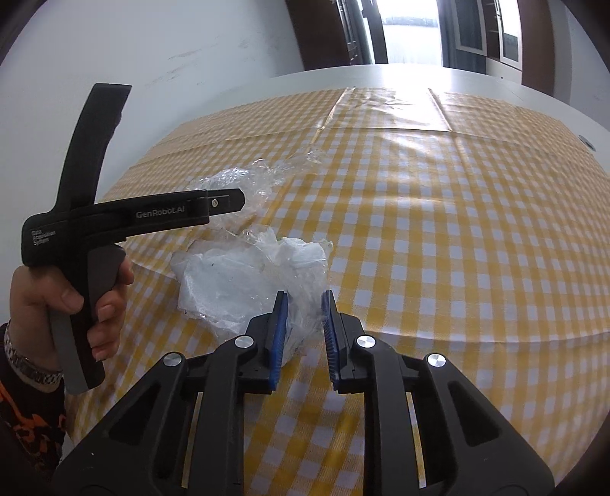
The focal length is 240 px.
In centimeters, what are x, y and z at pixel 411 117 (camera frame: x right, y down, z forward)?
(16.5, -19.0, 29.4)

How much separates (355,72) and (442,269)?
718 millimetres

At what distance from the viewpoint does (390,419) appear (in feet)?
0.137

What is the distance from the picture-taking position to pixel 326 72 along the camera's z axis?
665 millimetres

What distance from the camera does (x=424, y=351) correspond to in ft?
0.358

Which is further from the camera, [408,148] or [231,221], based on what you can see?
[408,148]

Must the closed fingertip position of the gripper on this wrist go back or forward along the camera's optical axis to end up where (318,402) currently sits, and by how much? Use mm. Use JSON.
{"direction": "back", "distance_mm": 24}

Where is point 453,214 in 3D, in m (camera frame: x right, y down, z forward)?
(0.123, -0.022, 0.165)

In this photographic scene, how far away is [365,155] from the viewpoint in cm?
24.6

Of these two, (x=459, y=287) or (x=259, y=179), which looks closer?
(x=459, y=287)

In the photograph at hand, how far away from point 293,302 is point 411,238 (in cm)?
10.4

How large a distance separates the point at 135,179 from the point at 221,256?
47.6cm

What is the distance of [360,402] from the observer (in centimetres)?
10.0

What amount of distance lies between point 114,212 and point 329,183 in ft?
0.614

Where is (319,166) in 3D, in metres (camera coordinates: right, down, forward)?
(0.017, -0.084, 0.250)

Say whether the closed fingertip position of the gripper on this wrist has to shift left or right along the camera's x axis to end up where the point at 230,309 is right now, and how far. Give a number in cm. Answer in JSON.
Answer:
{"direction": "left", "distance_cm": 4.0}

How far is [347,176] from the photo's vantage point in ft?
0.744

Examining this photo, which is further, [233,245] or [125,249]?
[125,249]

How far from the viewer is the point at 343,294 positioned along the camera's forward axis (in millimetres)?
147

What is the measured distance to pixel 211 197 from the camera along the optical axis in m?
0.148

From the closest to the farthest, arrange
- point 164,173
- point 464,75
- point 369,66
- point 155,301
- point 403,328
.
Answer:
1. point 403,328
2. point 155,301
3. point 164,173
4. point 464,75
5. point 369,66

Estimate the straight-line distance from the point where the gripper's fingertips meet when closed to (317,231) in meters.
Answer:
0.075

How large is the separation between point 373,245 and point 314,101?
39.5 centimetres

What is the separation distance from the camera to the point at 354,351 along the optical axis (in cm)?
7.4

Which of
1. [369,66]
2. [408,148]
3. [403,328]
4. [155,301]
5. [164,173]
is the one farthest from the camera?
[369,66]

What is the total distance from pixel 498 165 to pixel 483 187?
0.206 feet

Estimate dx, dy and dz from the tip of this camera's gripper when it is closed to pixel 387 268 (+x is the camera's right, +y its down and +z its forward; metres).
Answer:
(0.056, -0.019, 0.022)
